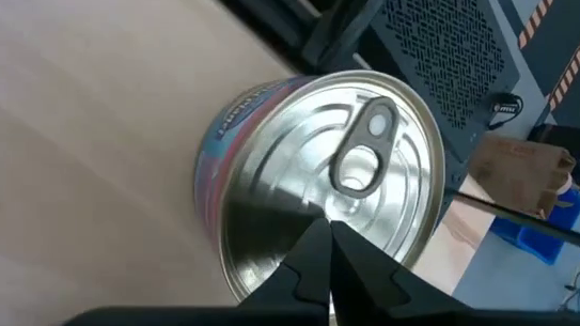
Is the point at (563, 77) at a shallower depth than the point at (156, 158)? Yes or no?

no

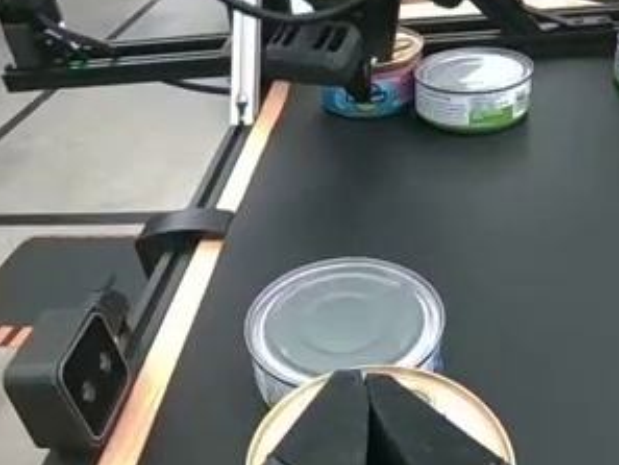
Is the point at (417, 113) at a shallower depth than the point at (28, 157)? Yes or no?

yes

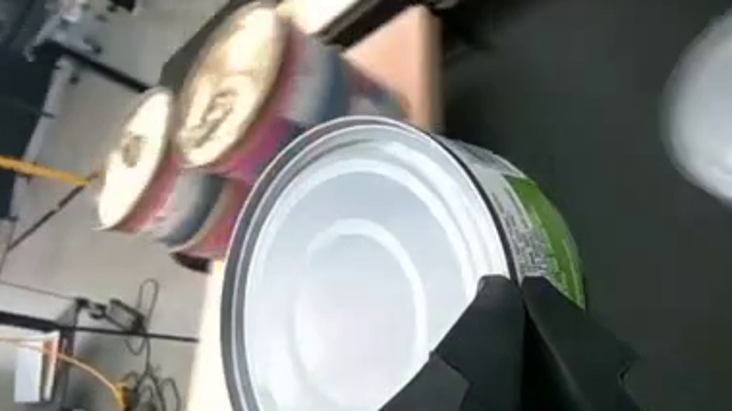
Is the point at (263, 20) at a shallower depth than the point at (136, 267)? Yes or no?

yes

